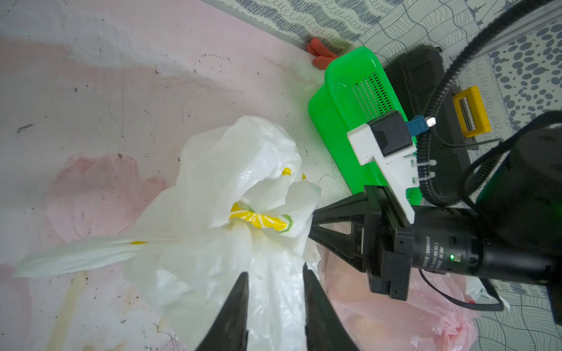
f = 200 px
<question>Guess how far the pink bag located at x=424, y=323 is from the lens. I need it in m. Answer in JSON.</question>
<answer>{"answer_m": 0.276}</answer>
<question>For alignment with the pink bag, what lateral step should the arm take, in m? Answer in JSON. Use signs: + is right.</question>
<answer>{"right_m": 0.207}</answer>
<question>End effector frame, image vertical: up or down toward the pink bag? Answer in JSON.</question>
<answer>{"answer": "down"}</answer>
